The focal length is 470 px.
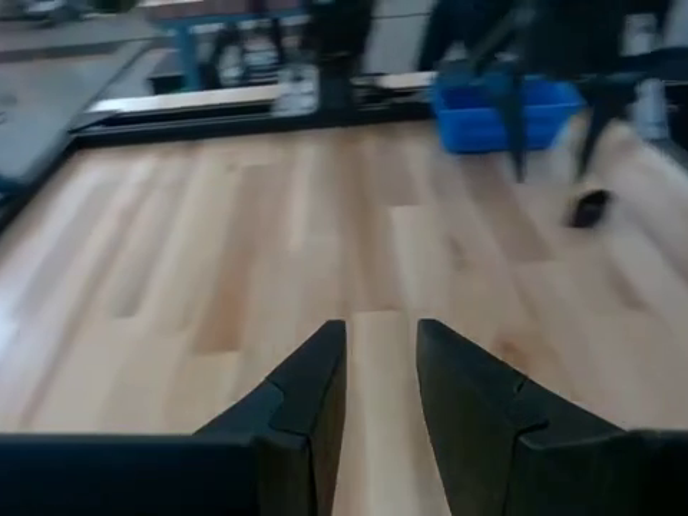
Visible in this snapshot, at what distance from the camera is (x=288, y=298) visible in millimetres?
384

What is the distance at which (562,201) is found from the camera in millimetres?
459

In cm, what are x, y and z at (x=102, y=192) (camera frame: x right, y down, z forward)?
(-28.2, -7.6, 53.9)

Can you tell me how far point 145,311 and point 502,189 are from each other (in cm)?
36.3

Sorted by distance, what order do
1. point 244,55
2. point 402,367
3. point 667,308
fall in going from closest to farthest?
point 402,367 < point 667,308 < point 244,55

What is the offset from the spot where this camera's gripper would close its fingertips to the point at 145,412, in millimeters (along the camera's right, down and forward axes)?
(-143, 83, 199)

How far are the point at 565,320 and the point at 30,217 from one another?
0.546 metres

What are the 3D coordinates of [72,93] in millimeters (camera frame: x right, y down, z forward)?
(-1991, -1203, 3384)

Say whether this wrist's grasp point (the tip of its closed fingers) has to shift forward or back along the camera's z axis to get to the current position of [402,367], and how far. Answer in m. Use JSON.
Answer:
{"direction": "forward", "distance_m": 0.212}

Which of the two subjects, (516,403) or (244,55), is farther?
(244,55)

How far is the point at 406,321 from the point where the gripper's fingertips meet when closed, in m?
0.249

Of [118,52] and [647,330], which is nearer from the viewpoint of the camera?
[647,330]

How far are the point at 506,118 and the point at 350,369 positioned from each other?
0.756 ft

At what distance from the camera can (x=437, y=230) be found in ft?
1.442

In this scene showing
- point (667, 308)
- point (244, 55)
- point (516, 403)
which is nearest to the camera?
point (516, 403)

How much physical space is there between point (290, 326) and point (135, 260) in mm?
182

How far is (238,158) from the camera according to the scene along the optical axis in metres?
0.582

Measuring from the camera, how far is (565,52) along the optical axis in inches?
11.80

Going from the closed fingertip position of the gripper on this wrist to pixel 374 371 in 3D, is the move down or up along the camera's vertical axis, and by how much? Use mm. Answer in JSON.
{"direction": "down", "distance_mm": 59}

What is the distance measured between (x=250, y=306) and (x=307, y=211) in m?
0.139

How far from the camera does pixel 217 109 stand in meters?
0.674

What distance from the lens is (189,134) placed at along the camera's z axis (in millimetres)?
633

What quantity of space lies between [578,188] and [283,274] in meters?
0.312

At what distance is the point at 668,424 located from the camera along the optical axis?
10.84 inches

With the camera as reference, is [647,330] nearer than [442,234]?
Yes

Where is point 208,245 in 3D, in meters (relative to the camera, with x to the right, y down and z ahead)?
(-0.130, -0.012, 0.446)

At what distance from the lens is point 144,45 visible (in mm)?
4125
